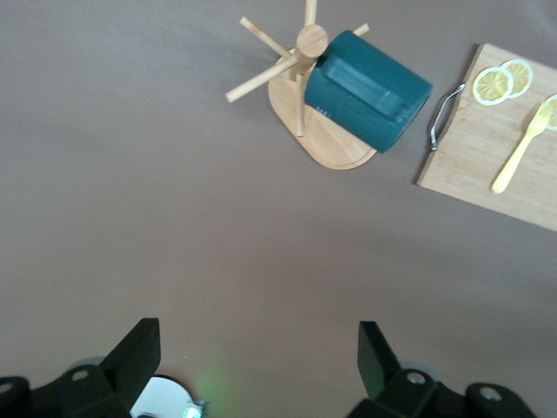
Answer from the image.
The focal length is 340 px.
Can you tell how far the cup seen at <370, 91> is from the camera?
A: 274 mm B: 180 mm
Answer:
A: 274 mm
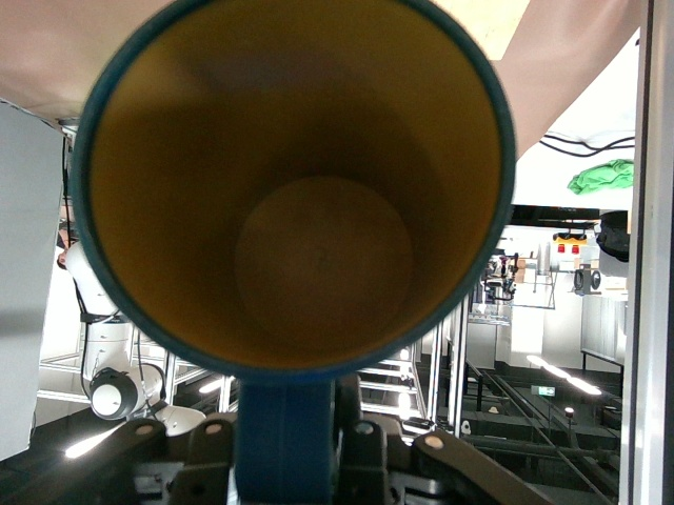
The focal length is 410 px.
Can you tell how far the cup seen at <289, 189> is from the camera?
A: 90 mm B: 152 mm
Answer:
B: 152 mm
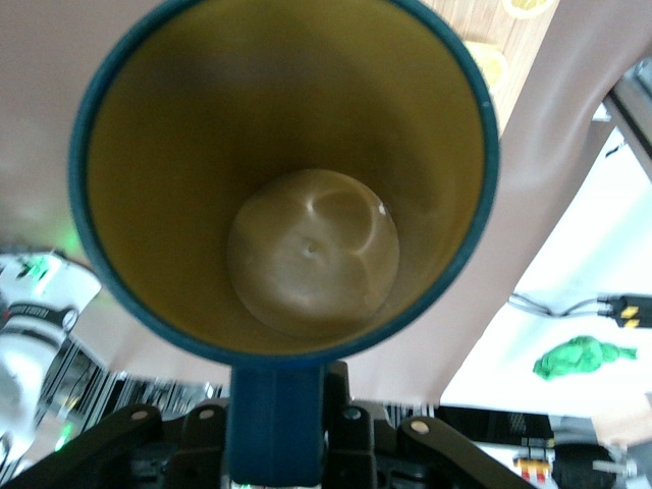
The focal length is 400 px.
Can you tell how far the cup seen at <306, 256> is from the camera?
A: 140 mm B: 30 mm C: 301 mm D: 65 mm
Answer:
A: 140 mm
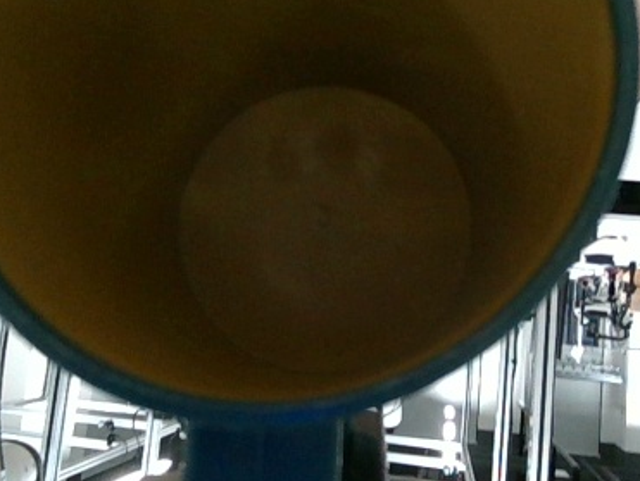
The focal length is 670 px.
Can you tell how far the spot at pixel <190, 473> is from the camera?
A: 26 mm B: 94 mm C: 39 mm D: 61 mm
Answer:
B: 94 mm
